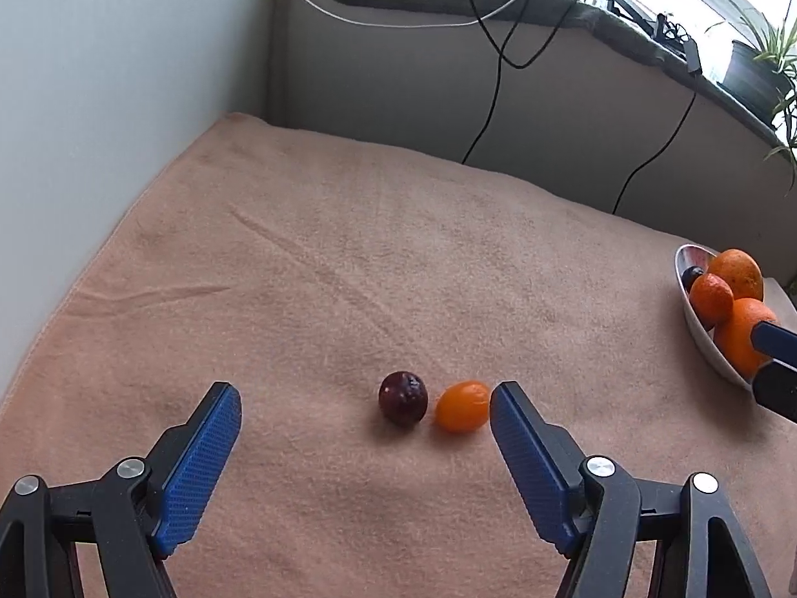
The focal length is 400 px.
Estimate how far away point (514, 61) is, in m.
0.387
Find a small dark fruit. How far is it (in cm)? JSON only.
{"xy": [404, 395], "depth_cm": 16.6}
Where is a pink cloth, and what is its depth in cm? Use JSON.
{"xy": [357, 553], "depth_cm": 12.9}
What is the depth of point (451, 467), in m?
0.159
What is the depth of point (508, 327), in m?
0.226
